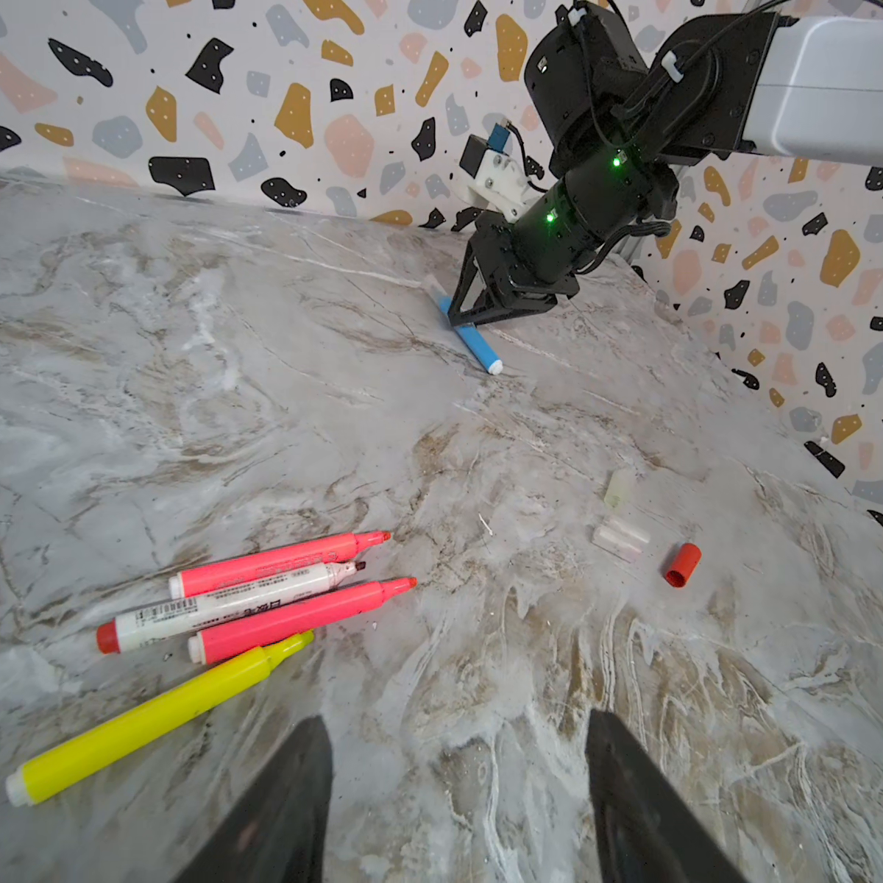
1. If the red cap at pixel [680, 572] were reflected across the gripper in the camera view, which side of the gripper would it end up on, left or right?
left
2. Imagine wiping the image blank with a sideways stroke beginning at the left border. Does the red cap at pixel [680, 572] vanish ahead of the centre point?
no
